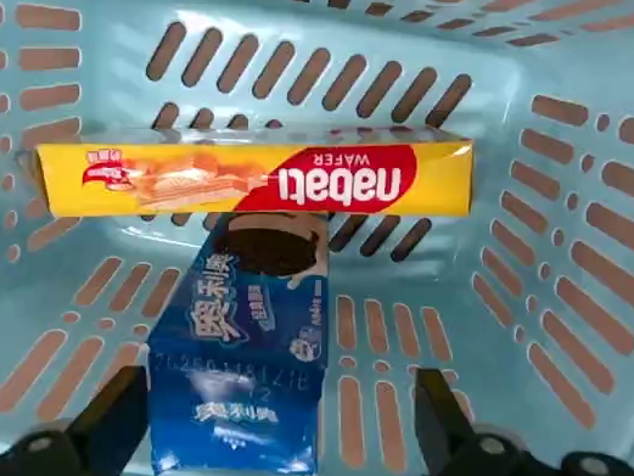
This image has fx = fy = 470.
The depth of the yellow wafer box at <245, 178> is 20.7cm.
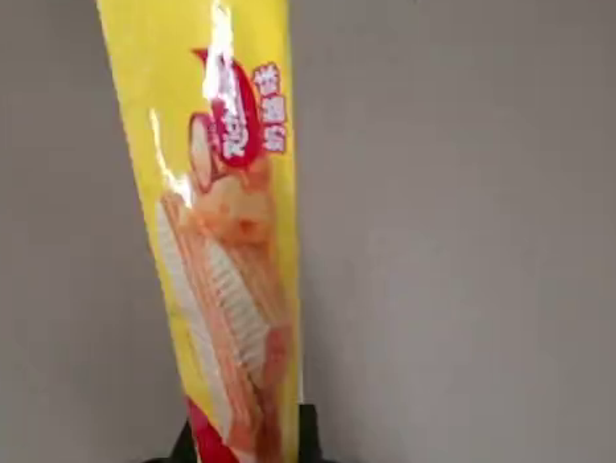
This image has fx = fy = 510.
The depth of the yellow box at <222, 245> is 8.6cm.
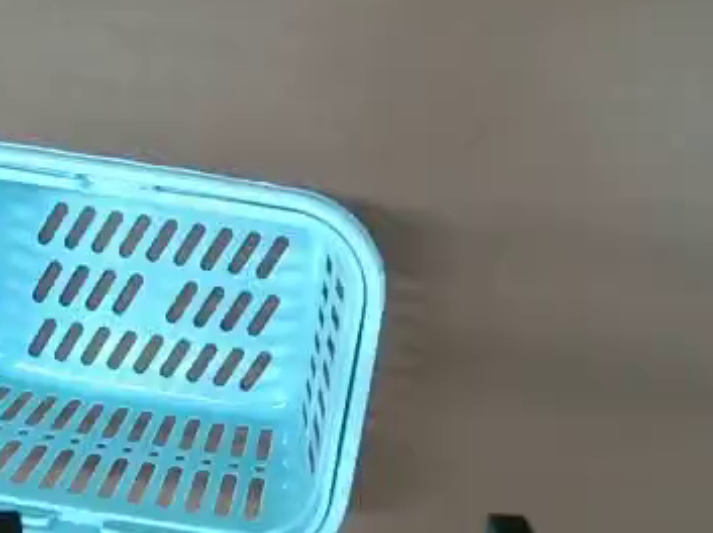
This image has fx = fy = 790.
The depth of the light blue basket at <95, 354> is 62.2cm.
